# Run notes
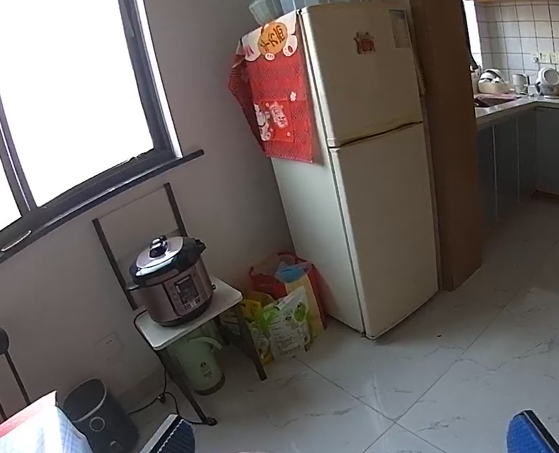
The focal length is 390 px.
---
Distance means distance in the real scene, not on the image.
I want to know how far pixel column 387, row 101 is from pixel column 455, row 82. around 0.43 metres
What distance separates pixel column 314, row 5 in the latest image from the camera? around 1.13 metres
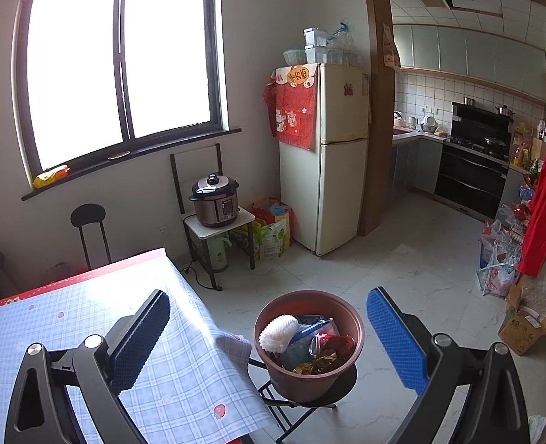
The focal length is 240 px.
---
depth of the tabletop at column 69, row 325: around 0.45 metres
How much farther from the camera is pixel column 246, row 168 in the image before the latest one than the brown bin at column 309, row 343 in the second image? 1.27 metres
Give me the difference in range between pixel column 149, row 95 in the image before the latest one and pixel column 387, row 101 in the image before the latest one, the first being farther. around 0.28 metres
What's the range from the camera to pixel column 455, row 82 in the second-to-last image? around 1.51 metres
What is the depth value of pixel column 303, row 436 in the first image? around 1.24 metres
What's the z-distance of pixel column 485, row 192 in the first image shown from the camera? around 2.02 metres
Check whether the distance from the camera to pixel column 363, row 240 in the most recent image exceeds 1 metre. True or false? true
